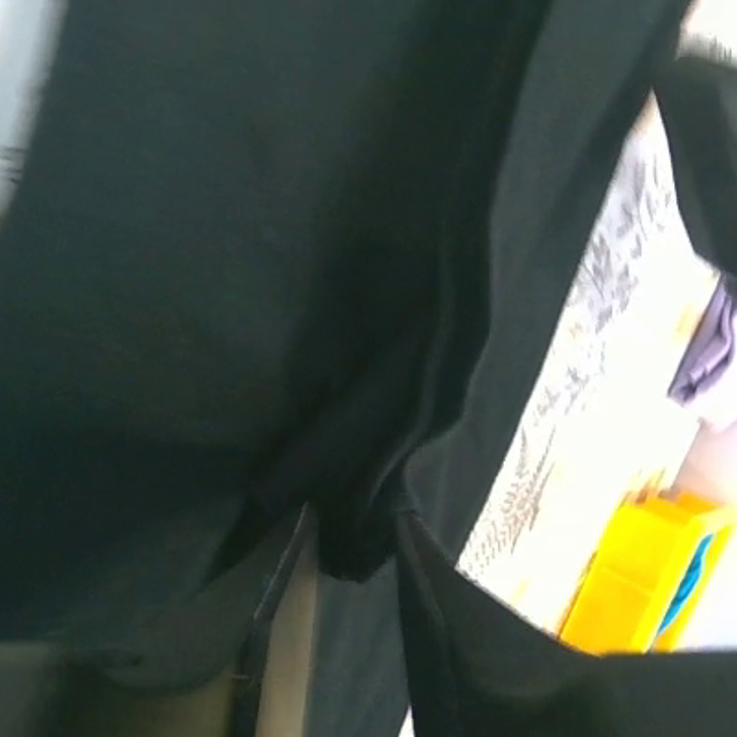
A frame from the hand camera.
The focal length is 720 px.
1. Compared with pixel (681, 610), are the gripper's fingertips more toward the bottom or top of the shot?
Top
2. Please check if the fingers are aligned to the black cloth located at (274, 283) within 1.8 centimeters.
No
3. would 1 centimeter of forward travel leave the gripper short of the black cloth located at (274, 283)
Yes
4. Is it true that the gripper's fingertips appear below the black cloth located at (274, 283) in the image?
Yes
